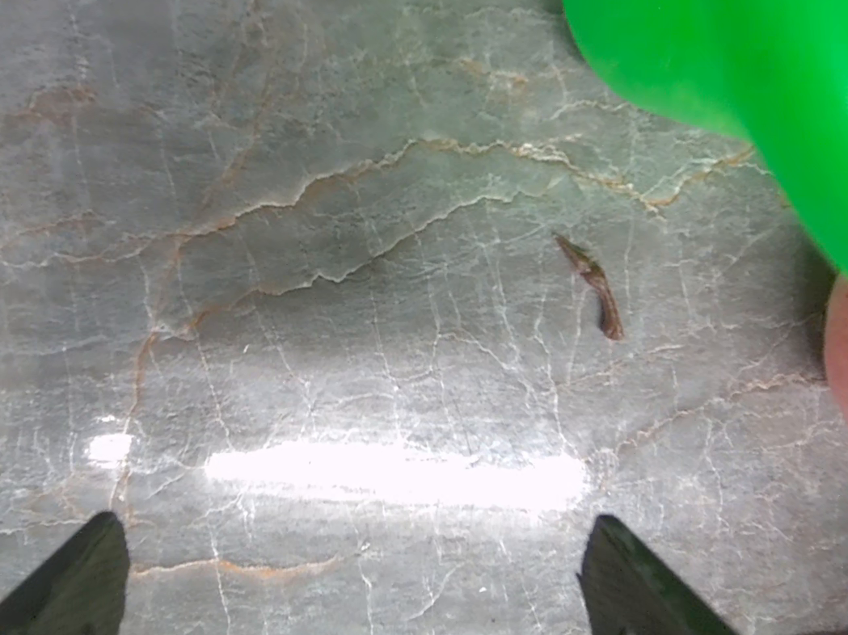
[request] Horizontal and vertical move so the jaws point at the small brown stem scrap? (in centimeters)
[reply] right: 6.9cm, up: 1.1cm
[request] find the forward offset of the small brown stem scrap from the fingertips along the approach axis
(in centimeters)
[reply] 6.1cm
